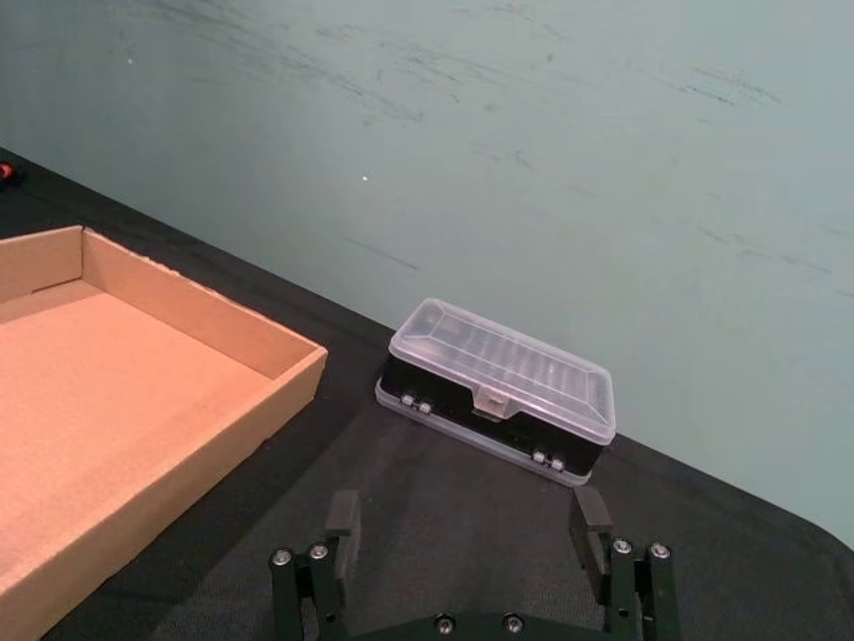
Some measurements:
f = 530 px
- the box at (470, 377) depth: 33.4 cm.
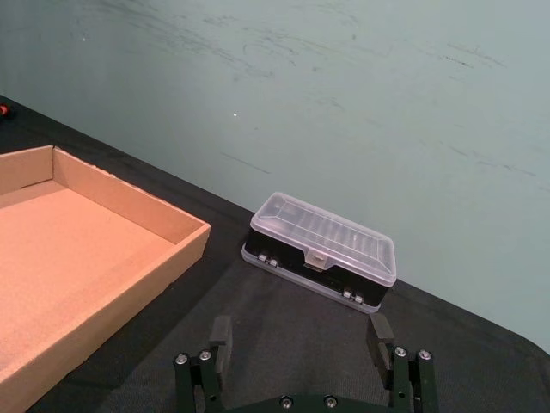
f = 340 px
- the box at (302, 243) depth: 33.4 cm.
